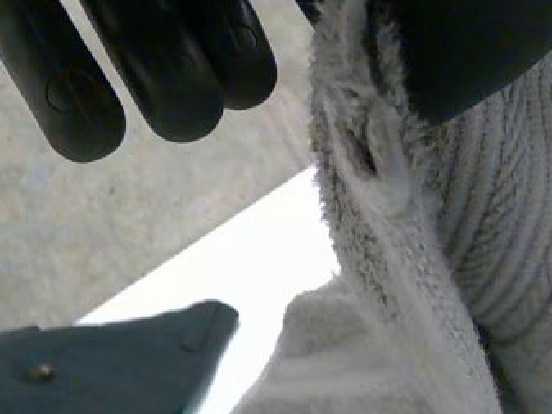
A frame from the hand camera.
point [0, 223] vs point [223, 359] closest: point [223, 359]
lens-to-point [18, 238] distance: 67.0 cm
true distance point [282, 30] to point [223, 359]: 41.8 cm
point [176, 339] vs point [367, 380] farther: point [176, 339]
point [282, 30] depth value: 73.1 cm
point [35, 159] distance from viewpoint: 66.3 cm
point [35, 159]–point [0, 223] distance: 7.5 cm
